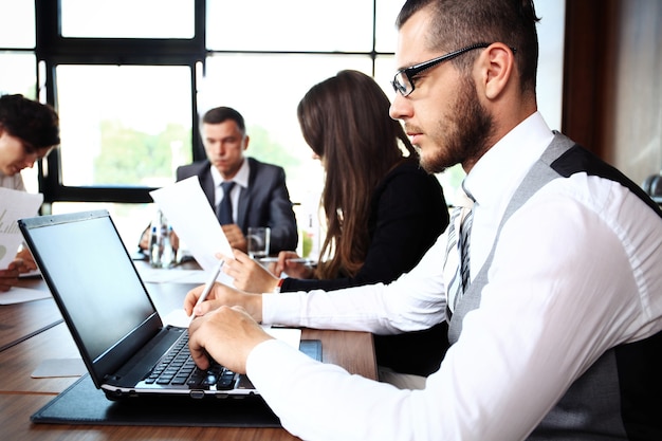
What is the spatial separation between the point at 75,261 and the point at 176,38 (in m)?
3.82

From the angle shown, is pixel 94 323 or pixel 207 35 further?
pixel 207 35

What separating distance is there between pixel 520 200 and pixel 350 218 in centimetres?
112

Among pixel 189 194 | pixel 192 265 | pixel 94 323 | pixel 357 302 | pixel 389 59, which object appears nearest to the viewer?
pixel 94 323

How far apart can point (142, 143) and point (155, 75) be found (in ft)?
1.68

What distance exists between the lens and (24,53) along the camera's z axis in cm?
461

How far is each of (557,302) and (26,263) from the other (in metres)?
1.91

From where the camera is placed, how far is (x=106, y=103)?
4637 mm

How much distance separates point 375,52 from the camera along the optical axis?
451 cm

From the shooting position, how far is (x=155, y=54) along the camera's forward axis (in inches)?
179

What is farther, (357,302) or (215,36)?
(215,36)

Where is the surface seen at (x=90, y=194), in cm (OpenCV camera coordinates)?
(-182, -20, 470)

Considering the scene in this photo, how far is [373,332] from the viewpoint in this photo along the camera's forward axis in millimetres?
1437

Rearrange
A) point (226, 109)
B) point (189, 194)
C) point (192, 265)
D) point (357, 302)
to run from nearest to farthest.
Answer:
1. point (357, 302)
2. point (189, 194)
3. point (192, 265)
4. point (226, 109)

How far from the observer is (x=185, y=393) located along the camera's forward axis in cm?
90

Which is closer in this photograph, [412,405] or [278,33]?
[412,405]

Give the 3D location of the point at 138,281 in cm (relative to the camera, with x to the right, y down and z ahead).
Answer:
(-42, 13, 134)

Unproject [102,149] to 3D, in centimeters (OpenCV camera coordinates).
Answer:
(-173, -53, 468)

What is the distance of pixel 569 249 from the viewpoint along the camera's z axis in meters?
0.73

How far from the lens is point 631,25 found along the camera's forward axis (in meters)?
3.55

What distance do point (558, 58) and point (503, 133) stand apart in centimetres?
347

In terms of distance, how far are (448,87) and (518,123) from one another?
137mm

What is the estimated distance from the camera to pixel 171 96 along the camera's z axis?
4.60 metres
